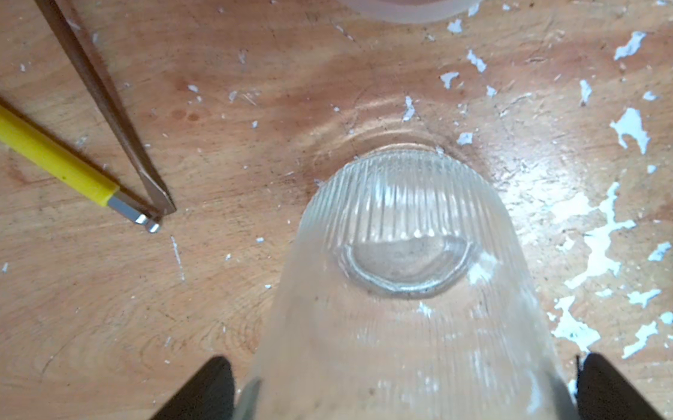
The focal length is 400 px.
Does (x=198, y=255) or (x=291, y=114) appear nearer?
(x=291, y=114)

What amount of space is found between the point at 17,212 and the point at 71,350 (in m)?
0.070

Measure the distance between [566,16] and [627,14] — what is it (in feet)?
0.069

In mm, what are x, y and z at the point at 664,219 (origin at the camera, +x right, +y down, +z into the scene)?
(135, 4, 149)

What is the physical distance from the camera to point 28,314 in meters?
0.215

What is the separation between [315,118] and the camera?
150 millimetres

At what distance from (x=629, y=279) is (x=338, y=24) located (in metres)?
0.159

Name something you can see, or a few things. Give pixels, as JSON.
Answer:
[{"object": "empty ribbed jar", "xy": [412, 273]}]

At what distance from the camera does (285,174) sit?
0.163 m

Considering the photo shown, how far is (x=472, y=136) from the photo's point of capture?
144 millimetres

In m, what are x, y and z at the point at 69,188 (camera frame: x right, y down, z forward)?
(-0.103, -0.010, 0.179)

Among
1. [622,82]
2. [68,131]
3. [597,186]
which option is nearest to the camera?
[622,82]

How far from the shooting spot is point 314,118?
0.150 m

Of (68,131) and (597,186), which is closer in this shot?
(597,186)

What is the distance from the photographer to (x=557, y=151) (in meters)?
0.142

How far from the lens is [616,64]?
4.87 inches

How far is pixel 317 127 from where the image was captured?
152 mm

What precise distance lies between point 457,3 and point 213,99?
92 millimetres
